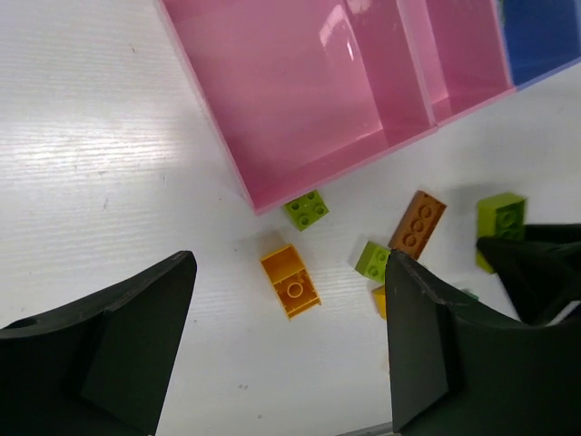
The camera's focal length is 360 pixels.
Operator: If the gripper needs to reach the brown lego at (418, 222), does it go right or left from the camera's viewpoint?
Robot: Right.
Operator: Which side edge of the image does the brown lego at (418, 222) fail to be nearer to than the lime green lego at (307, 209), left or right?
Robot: Left.
